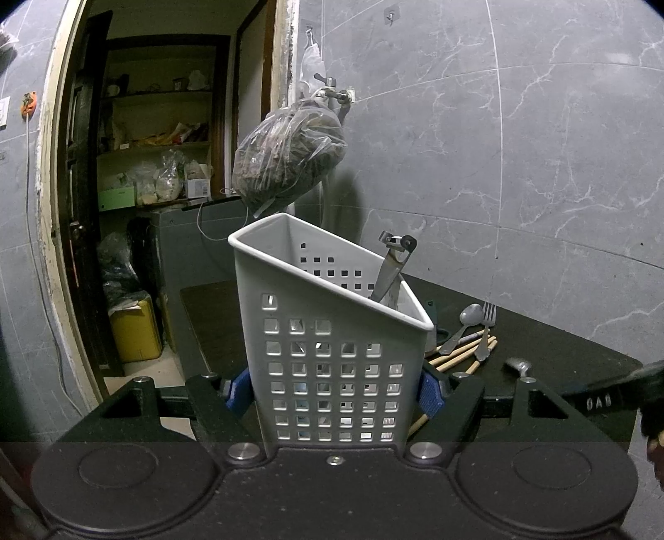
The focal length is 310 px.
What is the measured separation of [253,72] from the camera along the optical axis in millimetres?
1360

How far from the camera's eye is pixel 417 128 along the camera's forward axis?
597mm

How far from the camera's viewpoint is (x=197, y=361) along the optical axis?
1.255 metres

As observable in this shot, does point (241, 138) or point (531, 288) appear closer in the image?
point (531, 288)

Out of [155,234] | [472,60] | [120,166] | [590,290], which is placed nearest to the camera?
[590,290]

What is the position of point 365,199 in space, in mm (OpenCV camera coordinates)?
(73, -235, 790)

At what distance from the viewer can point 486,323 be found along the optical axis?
0.442 metres

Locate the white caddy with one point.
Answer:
(332, 332)

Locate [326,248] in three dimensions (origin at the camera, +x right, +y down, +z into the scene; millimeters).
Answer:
(-7, -26, 200)

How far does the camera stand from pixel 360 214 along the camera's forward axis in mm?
817

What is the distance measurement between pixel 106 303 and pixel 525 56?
1.923 metres

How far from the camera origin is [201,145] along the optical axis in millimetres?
1726

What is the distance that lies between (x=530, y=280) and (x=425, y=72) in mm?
481

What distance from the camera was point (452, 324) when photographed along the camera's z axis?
0.452 metres

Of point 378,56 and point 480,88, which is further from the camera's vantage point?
point 378,56

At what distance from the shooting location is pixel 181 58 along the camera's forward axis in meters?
1.496

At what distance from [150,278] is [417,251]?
151.7 cm

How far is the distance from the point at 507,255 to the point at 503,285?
0.184ft

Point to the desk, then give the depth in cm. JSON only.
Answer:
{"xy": [560, 353], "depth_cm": 34.5}
